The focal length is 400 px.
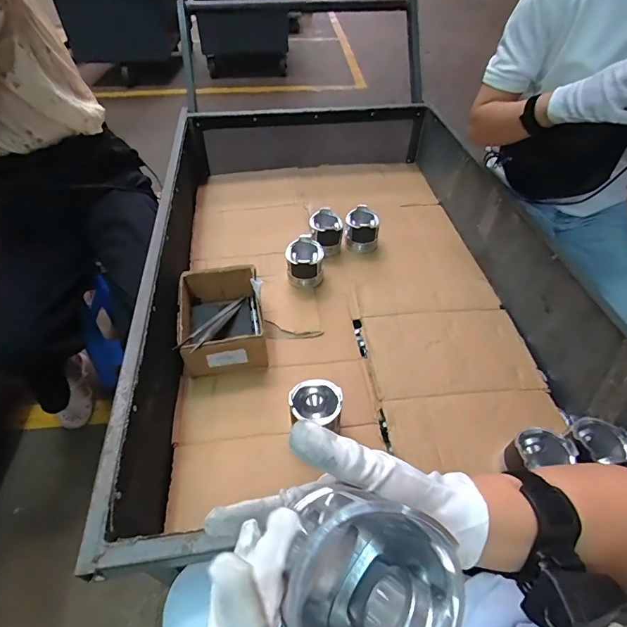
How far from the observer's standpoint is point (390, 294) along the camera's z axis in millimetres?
928

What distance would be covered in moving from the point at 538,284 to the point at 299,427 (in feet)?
2.36

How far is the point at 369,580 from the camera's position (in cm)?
23.1

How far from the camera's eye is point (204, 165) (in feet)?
4.04

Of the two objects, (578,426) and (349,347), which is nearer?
(578,426)

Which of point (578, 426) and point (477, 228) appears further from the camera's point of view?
point (477, 228)

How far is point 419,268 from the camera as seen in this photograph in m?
1.02

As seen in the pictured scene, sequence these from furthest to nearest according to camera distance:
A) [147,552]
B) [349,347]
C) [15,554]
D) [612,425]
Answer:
[15,554] > [349,347] > [612,425] > [147,552]

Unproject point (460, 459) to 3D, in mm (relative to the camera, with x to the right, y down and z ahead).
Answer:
(245, 243, 676)

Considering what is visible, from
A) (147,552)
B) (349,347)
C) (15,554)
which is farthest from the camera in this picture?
(15,554)

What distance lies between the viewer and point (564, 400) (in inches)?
30.33

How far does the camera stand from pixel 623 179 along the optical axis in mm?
1011

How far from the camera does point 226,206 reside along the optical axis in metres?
1.16

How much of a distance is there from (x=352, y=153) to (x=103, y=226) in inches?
42.29

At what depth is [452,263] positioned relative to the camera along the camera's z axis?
105.4 cm

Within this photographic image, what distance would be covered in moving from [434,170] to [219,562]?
128.7 centimetres

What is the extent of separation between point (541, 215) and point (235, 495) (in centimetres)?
96.4

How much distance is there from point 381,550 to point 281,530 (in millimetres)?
72

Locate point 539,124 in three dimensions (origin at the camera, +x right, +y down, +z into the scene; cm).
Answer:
(43.9, -36.9, 77.5)

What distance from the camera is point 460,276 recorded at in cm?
101.0

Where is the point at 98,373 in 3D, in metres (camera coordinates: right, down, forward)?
(-0.673, 0.186, 1.268)

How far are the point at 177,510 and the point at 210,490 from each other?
0.05 meters

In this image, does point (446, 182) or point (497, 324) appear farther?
point (446, 182)
